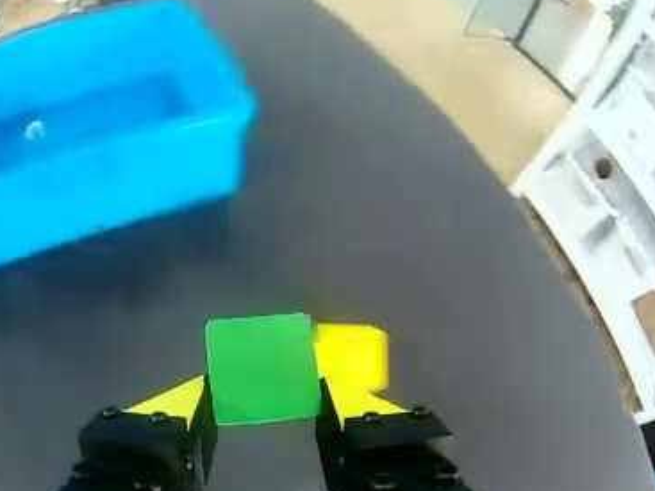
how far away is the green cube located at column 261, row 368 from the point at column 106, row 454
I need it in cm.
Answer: Just about 4.9 cm.
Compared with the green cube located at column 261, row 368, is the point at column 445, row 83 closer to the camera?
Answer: no
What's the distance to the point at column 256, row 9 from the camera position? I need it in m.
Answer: Estimated at 0.394 m.
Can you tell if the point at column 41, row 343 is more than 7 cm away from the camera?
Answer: yes
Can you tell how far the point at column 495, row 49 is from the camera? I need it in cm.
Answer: About 231.8 cm.
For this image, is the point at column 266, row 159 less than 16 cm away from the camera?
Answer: no
